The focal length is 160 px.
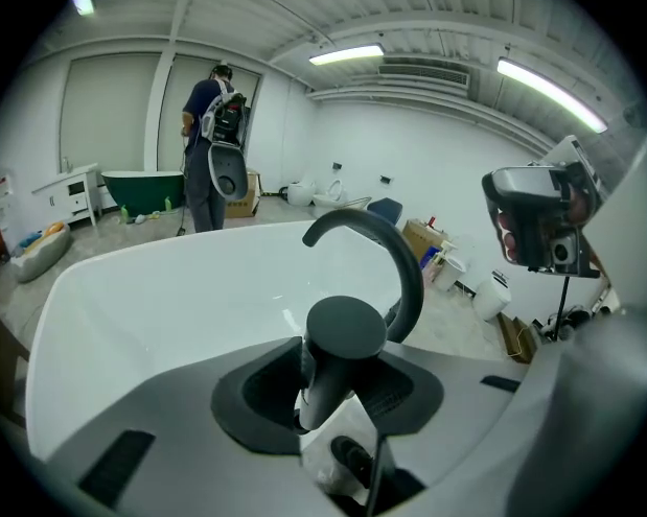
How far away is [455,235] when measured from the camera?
2103mm

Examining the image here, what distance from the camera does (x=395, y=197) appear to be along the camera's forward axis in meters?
2.58

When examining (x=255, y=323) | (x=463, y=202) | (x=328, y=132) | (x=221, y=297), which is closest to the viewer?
(x=221, y=297)

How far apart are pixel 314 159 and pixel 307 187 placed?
2.888 feet

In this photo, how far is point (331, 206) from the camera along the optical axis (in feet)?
9.71

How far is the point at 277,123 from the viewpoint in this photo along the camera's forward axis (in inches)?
102.73

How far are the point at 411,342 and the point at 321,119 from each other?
444.0 centimetres

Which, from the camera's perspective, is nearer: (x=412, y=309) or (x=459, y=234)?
(x=412, y=309)

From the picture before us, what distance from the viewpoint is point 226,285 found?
71.5cm

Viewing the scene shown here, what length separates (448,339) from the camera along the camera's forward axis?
3.920 ft

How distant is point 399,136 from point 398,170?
0.64 m

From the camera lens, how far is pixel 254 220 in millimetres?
2159

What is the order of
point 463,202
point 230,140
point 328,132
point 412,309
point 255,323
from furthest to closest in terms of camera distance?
point 328,132 → point 463,202 → point 230,140 → point 255,323 → point 412,309

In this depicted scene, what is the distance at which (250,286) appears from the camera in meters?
0.82

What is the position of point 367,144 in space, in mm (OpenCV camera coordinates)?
(842, -2200, 2596)

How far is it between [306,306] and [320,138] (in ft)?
12.44

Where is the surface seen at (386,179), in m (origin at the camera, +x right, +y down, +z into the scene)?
(1.136, -1.451, 2.580)

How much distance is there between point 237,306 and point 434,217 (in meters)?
2.55

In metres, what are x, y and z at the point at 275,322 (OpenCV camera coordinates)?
(-0.285, 0.378, 0.870)

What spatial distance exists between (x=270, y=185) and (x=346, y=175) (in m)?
1.73

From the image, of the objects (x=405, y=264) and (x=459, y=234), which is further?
(x=459, y=234)

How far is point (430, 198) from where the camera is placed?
2.22 m

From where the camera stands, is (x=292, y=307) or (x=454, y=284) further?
(x=454, y=284)
